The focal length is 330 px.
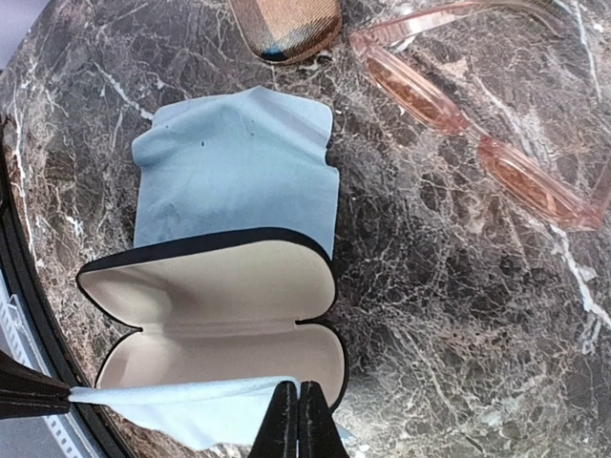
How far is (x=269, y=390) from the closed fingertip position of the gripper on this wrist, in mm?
11

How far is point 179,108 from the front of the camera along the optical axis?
20.6 cm

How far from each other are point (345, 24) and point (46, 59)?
36.2cm

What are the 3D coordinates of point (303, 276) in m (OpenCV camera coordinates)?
(0.003, 0.021, 0.145)

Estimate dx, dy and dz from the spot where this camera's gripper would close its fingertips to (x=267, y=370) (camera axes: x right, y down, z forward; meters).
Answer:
(-0.015, 0.020, 0.062)

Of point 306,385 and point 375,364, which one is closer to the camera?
point 306,385

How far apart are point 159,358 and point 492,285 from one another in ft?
0.652

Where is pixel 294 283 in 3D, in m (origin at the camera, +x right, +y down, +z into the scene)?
(-0.001, 0.025, 0.151)

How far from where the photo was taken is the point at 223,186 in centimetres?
19.2

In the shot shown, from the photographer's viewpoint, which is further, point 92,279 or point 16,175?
point 16,175

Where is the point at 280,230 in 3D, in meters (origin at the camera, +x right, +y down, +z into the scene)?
(-0.007, 0.000, 0.133)

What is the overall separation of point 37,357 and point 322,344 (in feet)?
0.989

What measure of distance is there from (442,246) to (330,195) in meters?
0.065

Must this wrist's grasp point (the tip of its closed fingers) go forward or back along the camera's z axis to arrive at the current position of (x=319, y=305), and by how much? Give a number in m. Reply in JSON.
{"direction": "forward", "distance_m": 0.064}

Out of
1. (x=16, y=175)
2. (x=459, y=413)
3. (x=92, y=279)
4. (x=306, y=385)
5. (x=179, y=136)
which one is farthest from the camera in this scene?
(x=16, y=175)

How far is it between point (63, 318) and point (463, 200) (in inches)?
12.63

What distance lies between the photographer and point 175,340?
0.189 m

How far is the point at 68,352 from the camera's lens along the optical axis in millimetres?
234

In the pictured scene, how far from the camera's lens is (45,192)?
25.3 centimetres

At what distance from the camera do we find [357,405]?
0.163m

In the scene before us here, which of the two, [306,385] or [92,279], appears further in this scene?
[92,279]

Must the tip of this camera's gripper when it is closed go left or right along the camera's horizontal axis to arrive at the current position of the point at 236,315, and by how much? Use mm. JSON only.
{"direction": "left", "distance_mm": 34}

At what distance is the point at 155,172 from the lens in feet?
0.685

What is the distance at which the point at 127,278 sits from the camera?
164 mm

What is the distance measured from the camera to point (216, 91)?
7.87 inches

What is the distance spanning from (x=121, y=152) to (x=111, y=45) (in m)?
0.123

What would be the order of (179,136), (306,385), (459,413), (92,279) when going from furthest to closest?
(179,136), (92,279), (459,413), (306,385)
